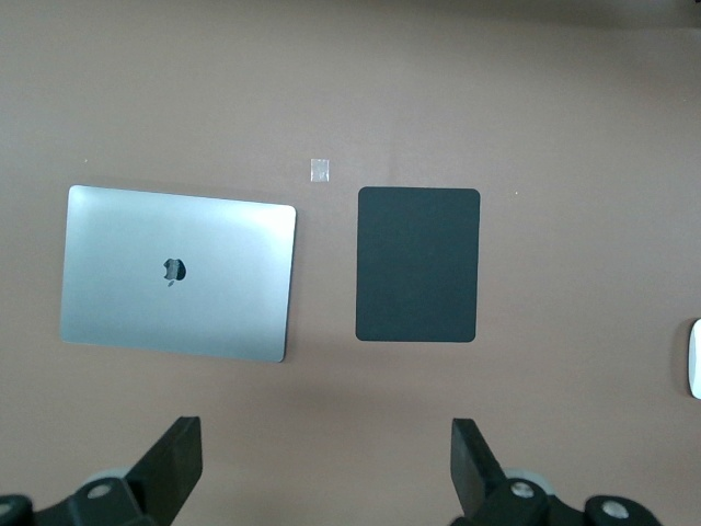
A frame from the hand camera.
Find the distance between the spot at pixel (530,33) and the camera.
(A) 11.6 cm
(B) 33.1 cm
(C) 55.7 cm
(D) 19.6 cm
C
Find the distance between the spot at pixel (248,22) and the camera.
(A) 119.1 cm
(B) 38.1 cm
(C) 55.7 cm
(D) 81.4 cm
C
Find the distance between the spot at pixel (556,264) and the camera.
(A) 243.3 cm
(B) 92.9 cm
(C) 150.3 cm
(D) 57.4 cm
D
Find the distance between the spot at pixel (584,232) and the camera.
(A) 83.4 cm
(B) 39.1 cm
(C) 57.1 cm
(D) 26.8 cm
C
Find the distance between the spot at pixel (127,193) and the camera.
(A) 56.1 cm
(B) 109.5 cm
A
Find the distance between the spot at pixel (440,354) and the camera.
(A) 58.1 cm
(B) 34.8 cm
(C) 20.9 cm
A
